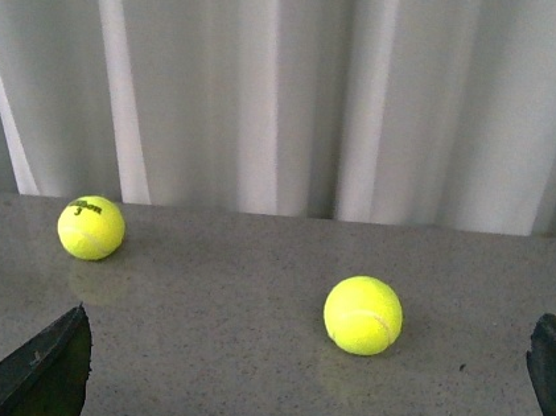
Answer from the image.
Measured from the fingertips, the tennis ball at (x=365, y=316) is 357 mm away.
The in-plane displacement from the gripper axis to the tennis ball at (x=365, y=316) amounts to 81 mm right and 230 mm down.
